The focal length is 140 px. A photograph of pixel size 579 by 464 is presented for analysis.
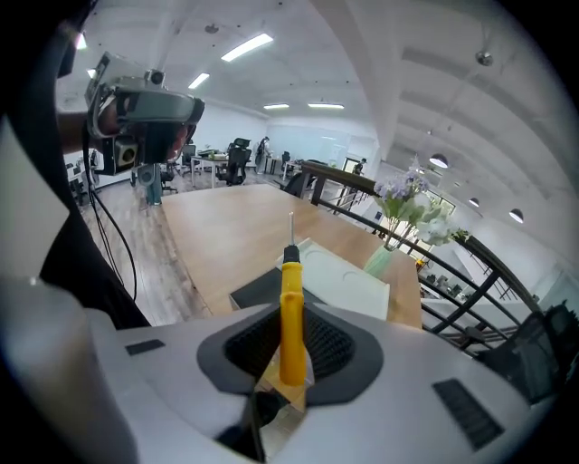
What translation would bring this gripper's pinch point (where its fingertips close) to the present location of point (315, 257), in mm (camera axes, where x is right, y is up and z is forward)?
(68, -3, 217)

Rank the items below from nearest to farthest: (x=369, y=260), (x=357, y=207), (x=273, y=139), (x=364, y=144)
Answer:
(x=369, y=260) → (x=357, y=207) → (x=364, y=144) → (x=273, y=139)

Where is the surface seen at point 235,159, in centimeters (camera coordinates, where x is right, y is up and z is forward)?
(-96.8, 134.4, 214.6)

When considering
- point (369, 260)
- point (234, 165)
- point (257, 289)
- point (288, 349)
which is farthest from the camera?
point (234, 165)

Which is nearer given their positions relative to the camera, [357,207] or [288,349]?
[288,349]

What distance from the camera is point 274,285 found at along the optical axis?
0.252 metres

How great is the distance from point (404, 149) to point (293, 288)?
685.0 centimetres

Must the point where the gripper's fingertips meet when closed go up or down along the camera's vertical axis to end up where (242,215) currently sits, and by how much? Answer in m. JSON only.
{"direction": "up", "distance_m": 0.138}

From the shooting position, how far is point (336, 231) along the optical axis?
64.2cm

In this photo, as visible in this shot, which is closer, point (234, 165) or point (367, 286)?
point (367, 286)

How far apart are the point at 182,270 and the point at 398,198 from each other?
1.544m

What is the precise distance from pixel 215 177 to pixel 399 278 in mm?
3386

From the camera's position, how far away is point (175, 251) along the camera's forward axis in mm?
1195

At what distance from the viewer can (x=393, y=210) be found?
0.309 metres

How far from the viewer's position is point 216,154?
240.8 centimetres

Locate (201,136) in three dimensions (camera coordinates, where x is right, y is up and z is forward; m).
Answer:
(-3.005, 3.324, 3.532)

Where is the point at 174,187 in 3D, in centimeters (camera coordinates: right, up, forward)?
(-285.0, 116.9, 265.2)

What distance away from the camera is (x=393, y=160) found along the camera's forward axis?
4410mm

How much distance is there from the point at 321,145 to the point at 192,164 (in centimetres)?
433.6

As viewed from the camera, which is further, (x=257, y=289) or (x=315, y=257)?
(x=315, y=257)

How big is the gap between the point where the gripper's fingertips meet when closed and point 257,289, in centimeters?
14.8

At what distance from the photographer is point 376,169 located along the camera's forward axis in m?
4.755

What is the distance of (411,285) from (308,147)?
555.5cm

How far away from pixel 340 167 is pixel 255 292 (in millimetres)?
5512

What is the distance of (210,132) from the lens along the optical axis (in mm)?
3681

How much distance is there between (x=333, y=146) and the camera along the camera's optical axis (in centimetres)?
441.3

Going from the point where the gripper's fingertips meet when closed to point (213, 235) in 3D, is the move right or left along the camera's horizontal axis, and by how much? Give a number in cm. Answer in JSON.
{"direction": "left", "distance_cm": 24.7}
